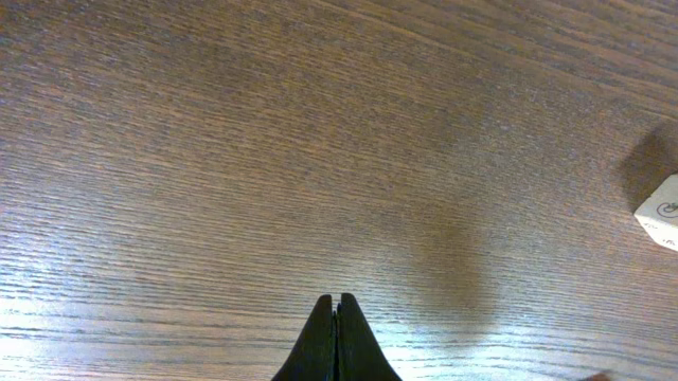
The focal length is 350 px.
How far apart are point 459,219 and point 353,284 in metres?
0.061

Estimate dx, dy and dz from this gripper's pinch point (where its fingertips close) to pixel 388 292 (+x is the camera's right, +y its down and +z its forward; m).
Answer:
(0.025, 0.017, 0.077)

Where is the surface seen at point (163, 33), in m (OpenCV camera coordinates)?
(-0.066, -0.059, 0.128)

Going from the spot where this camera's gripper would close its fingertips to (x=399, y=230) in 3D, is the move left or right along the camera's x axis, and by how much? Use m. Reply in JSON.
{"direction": "right", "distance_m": 0.030}

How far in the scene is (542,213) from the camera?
176 mm

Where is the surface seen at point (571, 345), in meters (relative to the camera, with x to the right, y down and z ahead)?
(0.139, 0.092, 0.204)

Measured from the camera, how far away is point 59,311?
0.483 ft

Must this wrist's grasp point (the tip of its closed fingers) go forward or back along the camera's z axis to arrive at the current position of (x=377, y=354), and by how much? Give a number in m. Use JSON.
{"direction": "back", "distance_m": 0.032}

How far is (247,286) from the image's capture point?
0.159m

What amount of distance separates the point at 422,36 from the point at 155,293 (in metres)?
0.161

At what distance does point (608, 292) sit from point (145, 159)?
0.253 meters

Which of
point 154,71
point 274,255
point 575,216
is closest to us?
point 154,71

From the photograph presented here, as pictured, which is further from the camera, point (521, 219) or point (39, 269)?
point (521, 219)

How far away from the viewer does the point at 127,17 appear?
125 millimetres

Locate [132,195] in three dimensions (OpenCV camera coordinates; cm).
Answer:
(-8.5, 0.2, 14.0)

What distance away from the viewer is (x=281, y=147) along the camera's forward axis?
0.478 ft

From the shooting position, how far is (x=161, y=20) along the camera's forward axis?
0.127 metres

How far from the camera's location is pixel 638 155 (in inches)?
6.98

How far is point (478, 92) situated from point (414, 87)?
3.0 cm

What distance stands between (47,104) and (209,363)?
0.131m

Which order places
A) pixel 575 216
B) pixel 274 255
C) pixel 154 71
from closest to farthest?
pixel 154 71 < pixel 274 255 < pixel 575 216

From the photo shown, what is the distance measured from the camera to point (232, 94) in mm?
137

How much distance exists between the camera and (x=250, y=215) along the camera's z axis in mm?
151

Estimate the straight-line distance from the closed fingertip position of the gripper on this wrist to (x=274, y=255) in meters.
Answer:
0.069

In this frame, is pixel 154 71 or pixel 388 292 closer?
pixel 154 71

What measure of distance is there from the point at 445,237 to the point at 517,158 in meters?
0.052
